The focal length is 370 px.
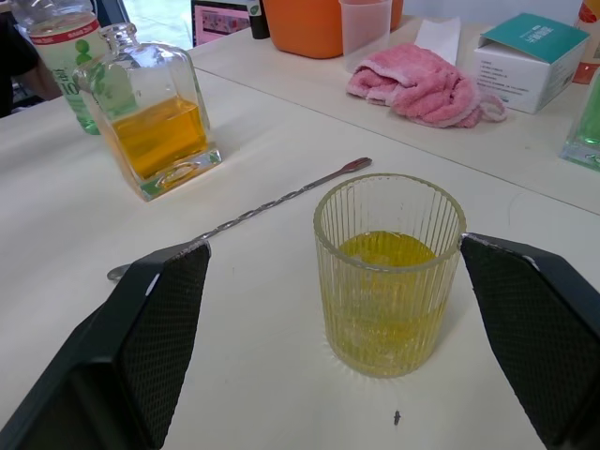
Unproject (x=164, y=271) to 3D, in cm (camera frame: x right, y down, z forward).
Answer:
(-2.6, 1.0, 7.2)

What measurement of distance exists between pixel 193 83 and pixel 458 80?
28.5cm

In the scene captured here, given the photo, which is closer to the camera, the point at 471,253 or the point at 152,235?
the point at 471,253

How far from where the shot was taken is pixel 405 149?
1.209 feet

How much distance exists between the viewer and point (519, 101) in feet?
1.300

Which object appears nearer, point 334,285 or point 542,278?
point 542,278

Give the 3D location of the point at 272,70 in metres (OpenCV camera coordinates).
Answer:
(-0.042, -0.228, 0.559)

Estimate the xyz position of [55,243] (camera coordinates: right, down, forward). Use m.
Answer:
(-0.209, 0.019, 0.312)

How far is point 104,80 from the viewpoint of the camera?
29.2cm

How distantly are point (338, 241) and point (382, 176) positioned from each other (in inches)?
1.61

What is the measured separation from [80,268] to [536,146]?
42.1 cm

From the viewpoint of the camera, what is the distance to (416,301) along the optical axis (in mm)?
158

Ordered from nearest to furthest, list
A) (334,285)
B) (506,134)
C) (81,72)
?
1. (334,285)
2. (81,72)
3. (506,134)

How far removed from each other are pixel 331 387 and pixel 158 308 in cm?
16.1

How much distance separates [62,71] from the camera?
384mm

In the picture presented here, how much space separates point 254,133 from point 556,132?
1.035 ft

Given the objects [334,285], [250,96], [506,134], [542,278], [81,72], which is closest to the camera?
[542,278]

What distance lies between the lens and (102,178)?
1.257 feet

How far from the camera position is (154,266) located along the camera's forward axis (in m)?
0.072

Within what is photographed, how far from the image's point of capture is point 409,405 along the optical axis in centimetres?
19.1

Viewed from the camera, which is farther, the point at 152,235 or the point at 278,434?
the point at 152,235

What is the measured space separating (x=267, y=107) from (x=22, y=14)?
26.8 cm

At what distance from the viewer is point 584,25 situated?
0.407 meters
